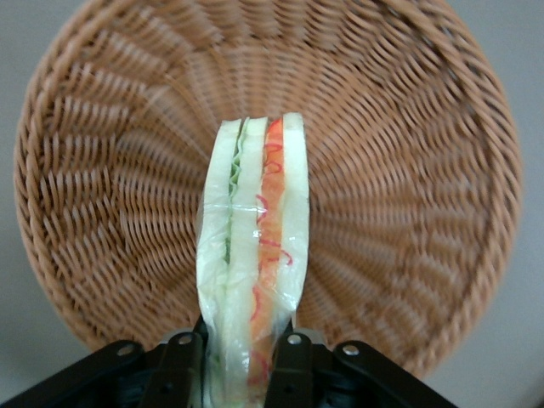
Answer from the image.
basket pixel ... [408, 188]
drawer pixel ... No drawer in view
point-to-point distance the spot at pixel [360, 274]–the sandwich at [253, 256] ... 132 millimeters
